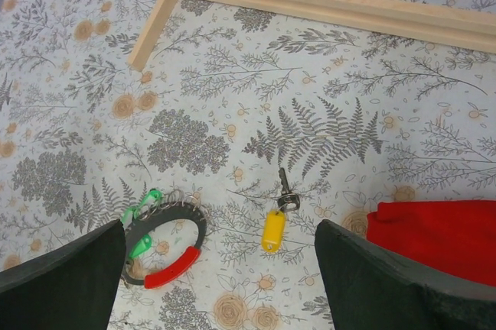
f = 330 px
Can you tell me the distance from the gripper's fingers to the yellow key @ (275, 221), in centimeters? 23.7 centimetres
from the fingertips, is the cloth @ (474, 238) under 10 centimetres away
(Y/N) N
